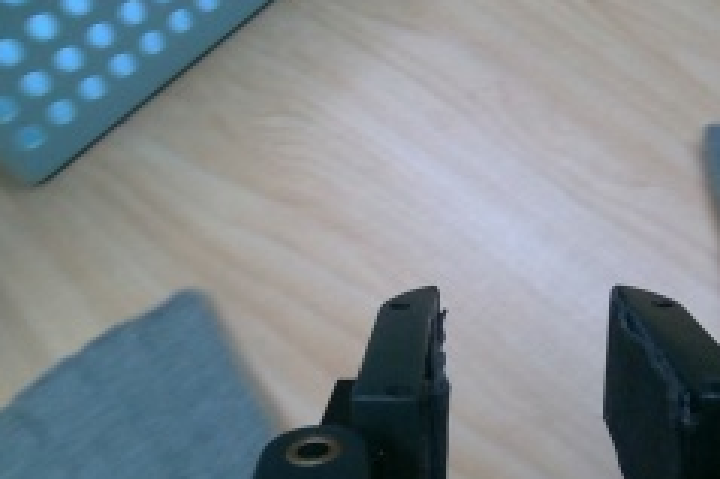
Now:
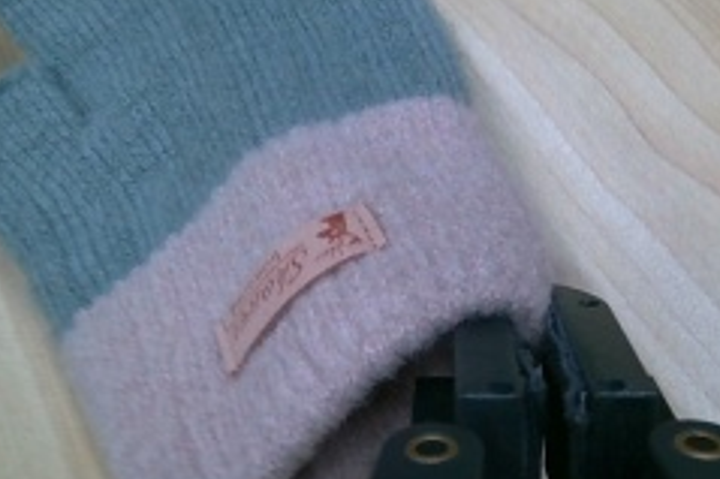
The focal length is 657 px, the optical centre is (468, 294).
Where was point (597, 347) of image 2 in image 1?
on the gripper
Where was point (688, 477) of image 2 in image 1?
on the gripper
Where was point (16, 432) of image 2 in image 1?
out of view
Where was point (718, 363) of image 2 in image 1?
out of view
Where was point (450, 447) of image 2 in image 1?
on the gripper
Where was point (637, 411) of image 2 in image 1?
on the gripper
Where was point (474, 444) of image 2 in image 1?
on the gripper
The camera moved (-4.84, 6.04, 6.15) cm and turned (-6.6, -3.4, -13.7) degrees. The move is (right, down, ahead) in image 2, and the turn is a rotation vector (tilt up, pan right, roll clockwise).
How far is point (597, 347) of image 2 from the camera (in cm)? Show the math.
Same point in image 1: it moves with the camera, so can't triangulate
Depth by eye ≈ 8.2 cm
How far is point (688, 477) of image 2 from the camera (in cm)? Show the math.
Same point in image 1: it moves with the camera, so can't triangulate
Depth by eye ≈ 6.3 cm
